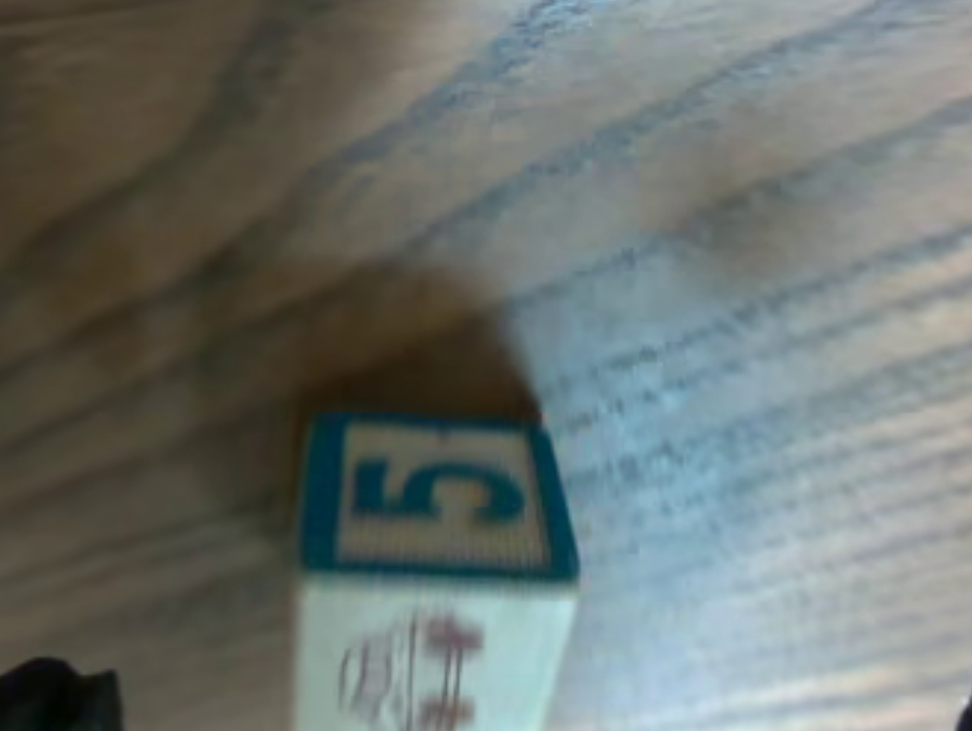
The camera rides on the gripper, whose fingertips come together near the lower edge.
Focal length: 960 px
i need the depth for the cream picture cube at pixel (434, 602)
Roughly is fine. 0.10 m
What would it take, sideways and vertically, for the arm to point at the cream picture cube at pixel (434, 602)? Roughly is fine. 0.01 m left, then 0.01 m up
